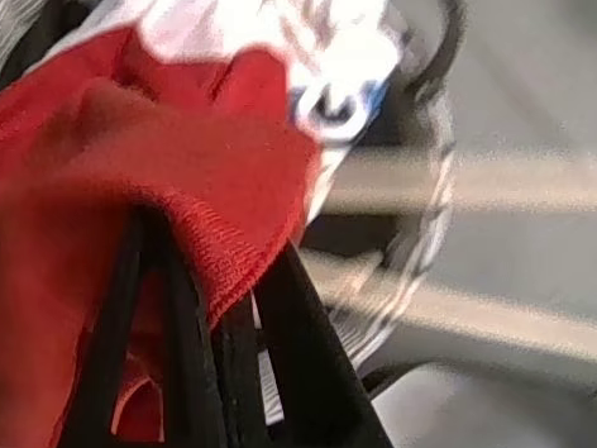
Operator: Is the gap between the camera and the laundry basket at 22,6 smaller than 100 centimetres?
Robot: yes
Operator: between point 421,106 and point 591,206 which is further from camera
Answer in a sentence.
Robot: Point 591,206 is deeper.
Operator: Let me know the depth of point 488,347. Tell me briefly.
Robot: Close to 97.5 centimetres.
